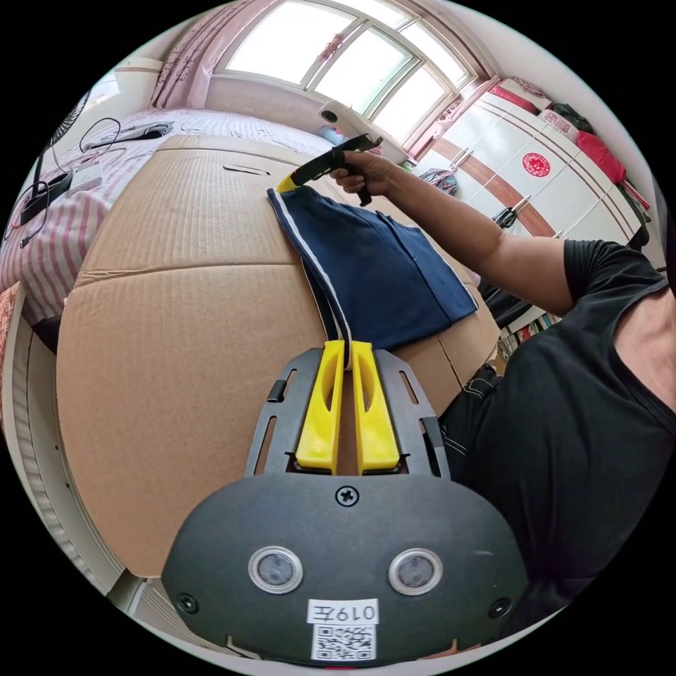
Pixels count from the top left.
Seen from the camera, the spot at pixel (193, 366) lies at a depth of twenty-two centimetres.
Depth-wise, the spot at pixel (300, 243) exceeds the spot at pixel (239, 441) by seventeen centimetres.
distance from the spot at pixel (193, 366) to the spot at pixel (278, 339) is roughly thirteen centimetres
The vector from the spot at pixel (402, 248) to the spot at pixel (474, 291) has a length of eighty-one centimetres.
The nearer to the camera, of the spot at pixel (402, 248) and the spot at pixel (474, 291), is the spot at pixel (402, 248).
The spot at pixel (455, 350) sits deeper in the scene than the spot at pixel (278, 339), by thirty-one centimetres.
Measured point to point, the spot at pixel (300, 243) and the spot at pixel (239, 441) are thirty-seven centimetres apart.
